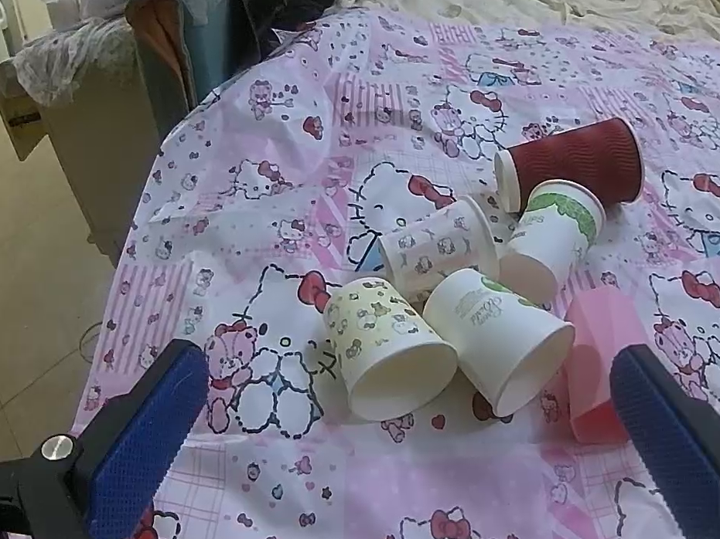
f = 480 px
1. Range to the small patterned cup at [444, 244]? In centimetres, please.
Maybe 32.5 centimetres.
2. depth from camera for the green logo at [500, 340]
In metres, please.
0.261 metres or so.
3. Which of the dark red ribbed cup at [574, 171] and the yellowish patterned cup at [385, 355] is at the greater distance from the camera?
The dark red ribbed cup is the farther one.
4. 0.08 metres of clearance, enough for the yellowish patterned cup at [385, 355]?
yes
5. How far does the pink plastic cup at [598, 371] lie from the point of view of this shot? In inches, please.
10.2 inches.
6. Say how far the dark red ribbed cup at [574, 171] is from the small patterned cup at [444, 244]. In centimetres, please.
About 15.9 centimetres, straight-line.
